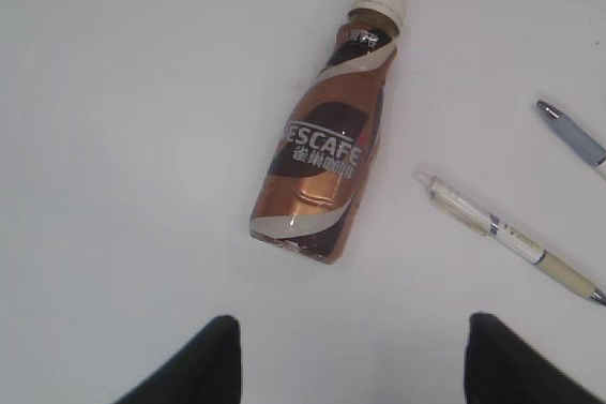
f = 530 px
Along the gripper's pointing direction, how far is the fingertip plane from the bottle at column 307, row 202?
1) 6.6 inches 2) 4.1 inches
1) 6.6 inches

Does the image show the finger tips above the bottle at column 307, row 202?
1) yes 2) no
2) no

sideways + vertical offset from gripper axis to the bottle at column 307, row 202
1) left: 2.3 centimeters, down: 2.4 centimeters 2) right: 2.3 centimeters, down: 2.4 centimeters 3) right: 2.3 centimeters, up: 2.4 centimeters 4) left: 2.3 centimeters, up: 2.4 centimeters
1) left: 2.3 centimeters, down: 2.4 centimeters

